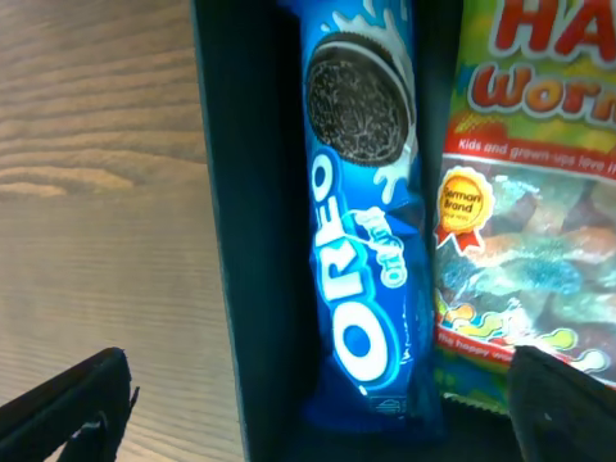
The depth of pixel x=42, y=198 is 287 mm.
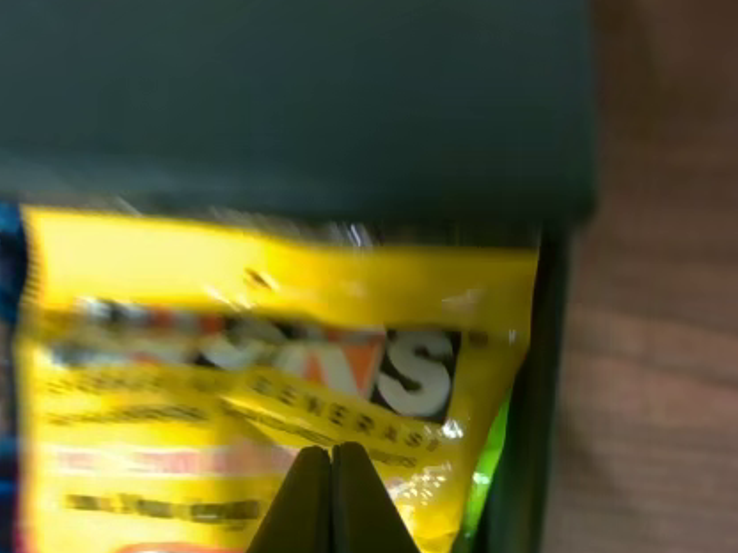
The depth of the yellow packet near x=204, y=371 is 136 mm.
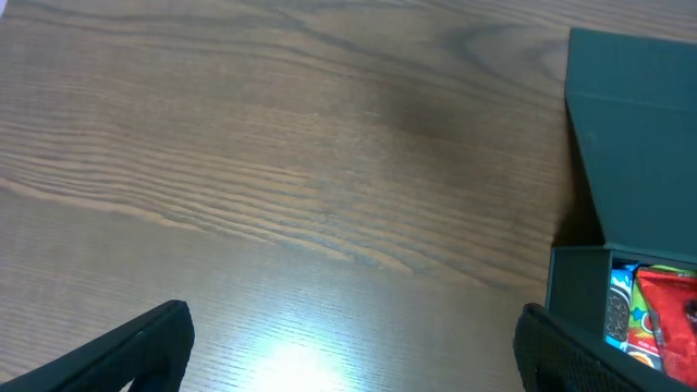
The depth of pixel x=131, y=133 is 382 mm.
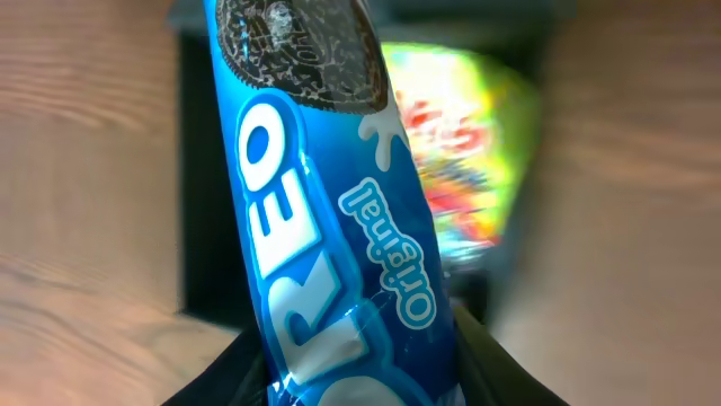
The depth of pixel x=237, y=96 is 79 mm.
